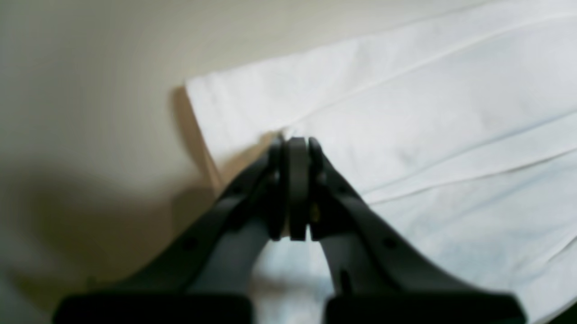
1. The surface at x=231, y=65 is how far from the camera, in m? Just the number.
0.14
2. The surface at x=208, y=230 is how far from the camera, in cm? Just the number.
7
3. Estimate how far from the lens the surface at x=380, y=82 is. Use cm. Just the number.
14
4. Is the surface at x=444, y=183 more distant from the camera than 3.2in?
yes
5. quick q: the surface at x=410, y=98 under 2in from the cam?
no
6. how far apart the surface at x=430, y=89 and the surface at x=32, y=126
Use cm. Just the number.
24
